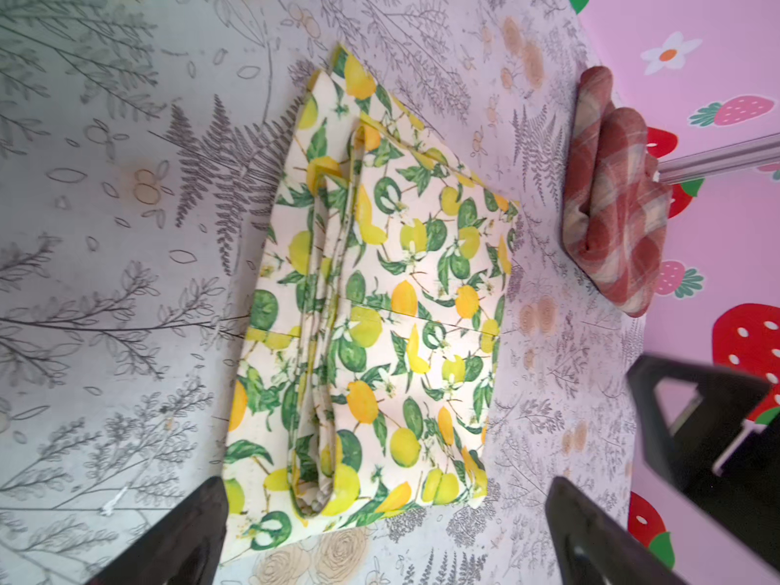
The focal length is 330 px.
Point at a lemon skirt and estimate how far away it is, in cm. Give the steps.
Position in the image: (364, 391)
Endpoints: (349, 526), (397, 100)
Size in the image = √((397 − 349)² + (526 − 100)²) = 429 px
True size ≈ 24.0 cm
Depth = focal length × true size / size in the image = 330 × 24.0 / 429 = 18.5 cm
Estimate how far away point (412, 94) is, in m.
0.232
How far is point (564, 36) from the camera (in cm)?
36.9
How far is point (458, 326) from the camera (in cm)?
24.0
